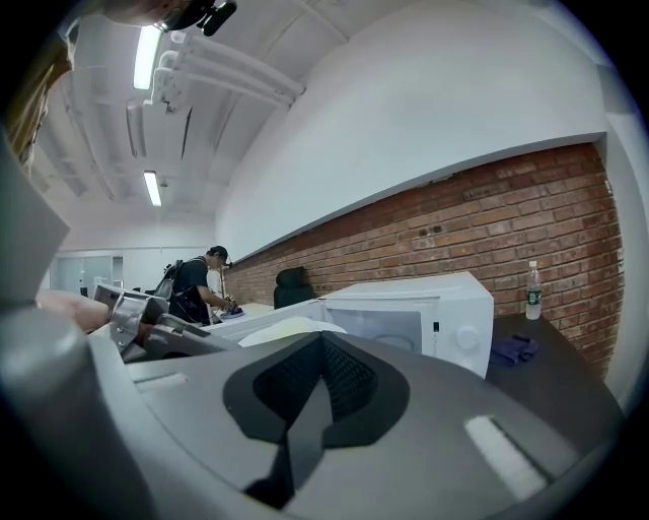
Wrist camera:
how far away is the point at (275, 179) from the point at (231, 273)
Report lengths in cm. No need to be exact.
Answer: 252
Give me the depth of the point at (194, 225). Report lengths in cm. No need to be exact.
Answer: 341
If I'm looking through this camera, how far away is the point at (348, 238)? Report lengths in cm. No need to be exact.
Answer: 99
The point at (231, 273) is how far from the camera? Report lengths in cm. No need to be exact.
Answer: 302
